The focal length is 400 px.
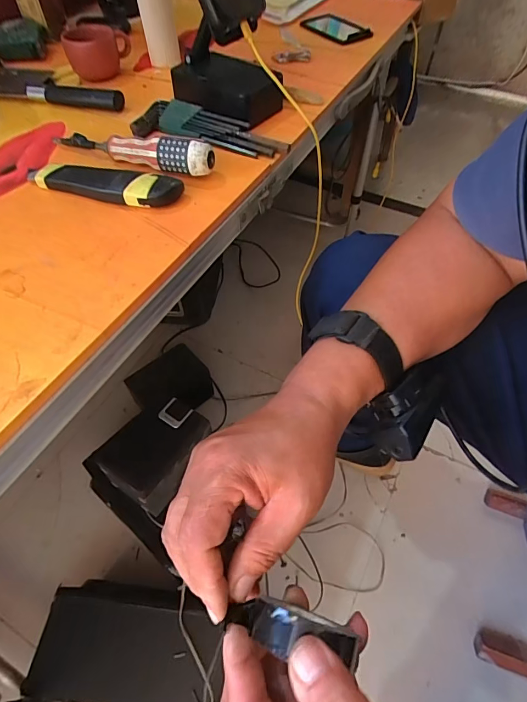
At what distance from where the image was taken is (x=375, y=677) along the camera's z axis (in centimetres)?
57.1

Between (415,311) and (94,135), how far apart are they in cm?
44.2

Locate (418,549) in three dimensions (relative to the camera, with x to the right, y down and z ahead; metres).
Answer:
(0.264, 0.339, 0.678)

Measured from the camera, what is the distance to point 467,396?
0.37 m

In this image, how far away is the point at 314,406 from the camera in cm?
24.6

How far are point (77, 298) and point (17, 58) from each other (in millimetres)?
488

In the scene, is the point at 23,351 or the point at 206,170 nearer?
the point at 23,351

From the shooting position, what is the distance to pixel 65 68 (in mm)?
540

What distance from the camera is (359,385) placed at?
0.26 metres

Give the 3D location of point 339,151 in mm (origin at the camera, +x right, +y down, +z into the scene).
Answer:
(162, -425, 845)

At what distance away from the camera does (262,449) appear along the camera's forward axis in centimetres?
22.3

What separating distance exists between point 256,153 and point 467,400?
331 millimetres

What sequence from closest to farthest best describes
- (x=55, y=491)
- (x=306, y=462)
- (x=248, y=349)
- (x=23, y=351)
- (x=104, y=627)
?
(x=306, y=462) < (x=23, y=351) < (x=104, y=627) < (x=55, y=491) < (x=248, y=349)

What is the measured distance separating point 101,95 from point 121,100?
2.5 cm

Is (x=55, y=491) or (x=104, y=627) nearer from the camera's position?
(x=104, y=627)

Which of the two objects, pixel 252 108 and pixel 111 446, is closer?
pixel 252 108

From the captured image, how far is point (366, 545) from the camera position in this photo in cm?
67.7

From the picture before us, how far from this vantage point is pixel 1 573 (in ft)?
2.08

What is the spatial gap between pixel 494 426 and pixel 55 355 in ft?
1.26

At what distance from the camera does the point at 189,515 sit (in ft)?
0.69

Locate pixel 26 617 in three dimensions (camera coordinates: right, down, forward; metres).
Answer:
(-0.368, 0.414, 0.616)

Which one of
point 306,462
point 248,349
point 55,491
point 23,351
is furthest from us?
point 248,349

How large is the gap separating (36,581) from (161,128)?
0.70m
